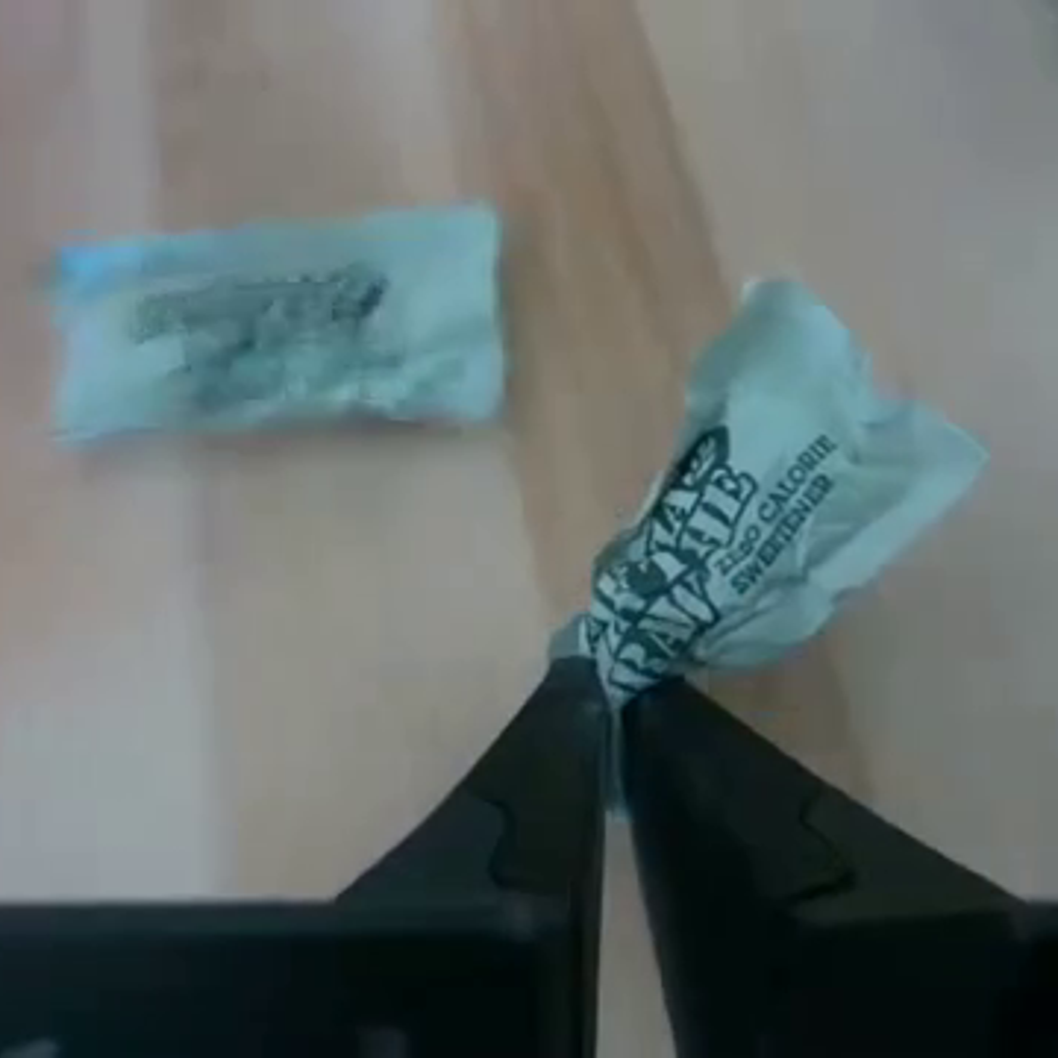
The longest measurement of the pale green sachet at pixel x=280, y=321 is around 61 millimeters.
